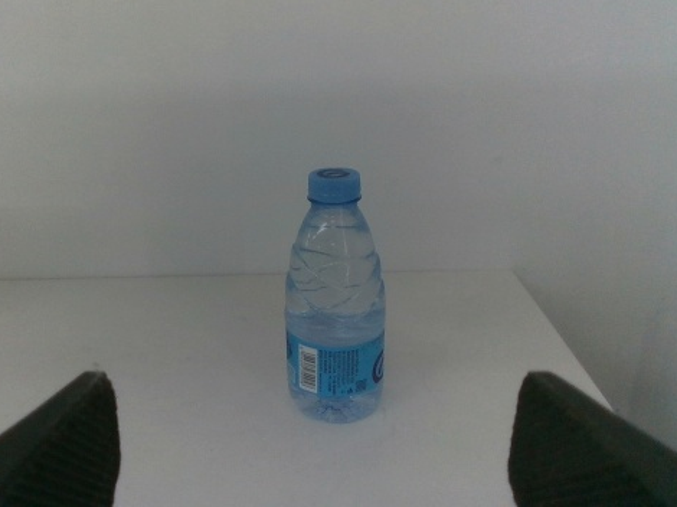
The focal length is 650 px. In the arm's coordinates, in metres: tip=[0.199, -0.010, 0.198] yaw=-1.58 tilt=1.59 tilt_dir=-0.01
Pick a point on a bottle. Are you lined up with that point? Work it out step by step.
Bottle: pixel (336, 297)
Spot straight below the gripper: below the image
Error right in the image ≈ 0.023 m
Error up in the image ≈ 0.261 m
Image right, in the arm's axes = (cos(yaw), sin(yaw)) = (cos(-1.58), sin(-1.58)) = (-0.009, -1.000)
Image up, in the arm's axes = (-sin(yaw), cos(yaw)) = (1.000, -0.009)
Move = error right × image right + error up × image up = 0.023 × (-0.009, -1.000) + 0.261 × (1.000, -0.009) = (0.261, -0.025) m
New position = tip + move = (0.199, -0.010) + (0.261, -0.025) = (0.460, -0.035) m
Distance to move = √(0.261² + (-0.025)²) = 0.262 m
Lined up (within 0.02 m)? 0.262 ≥ 0.02, so no
